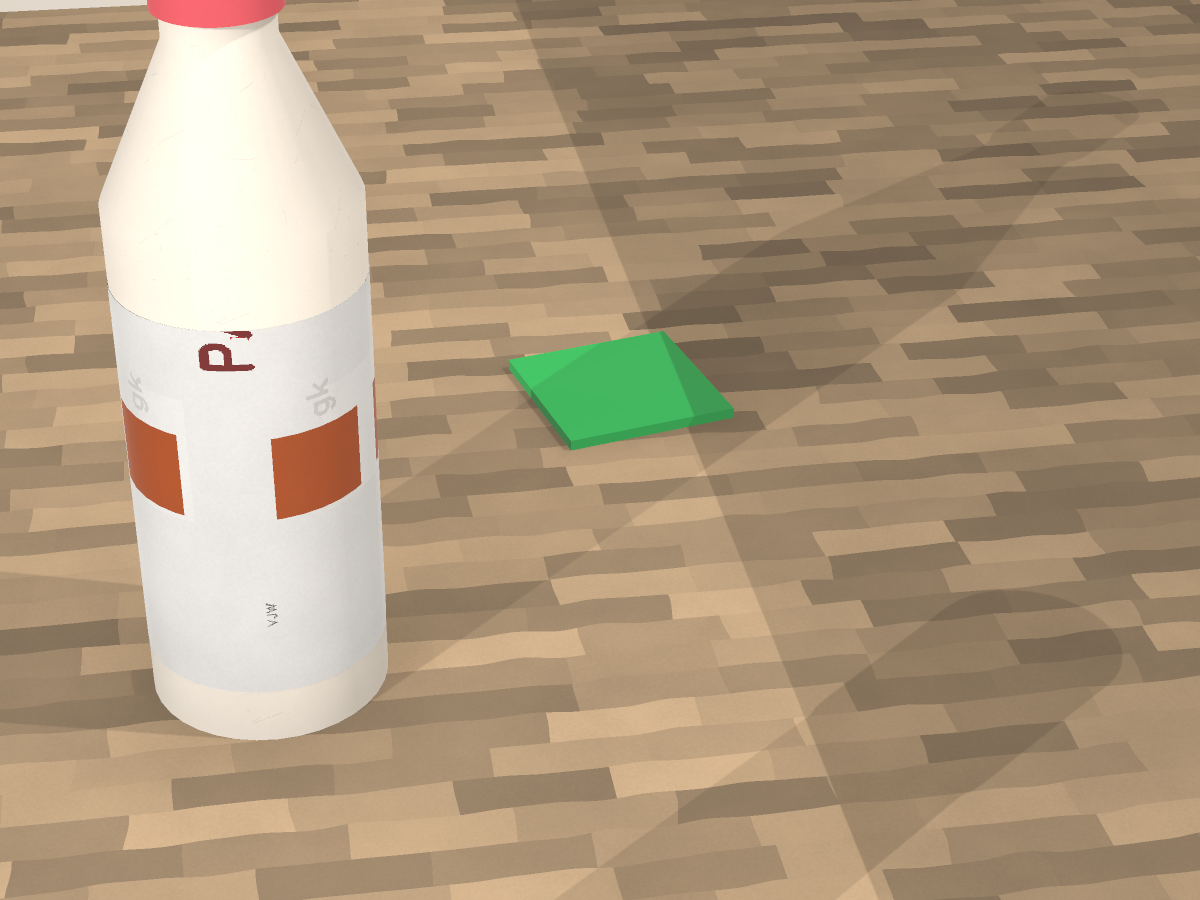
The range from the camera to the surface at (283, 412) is fifty-one centimetres.
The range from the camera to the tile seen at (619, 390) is seventy centimetres.
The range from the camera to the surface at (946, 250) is eighty centimetres.
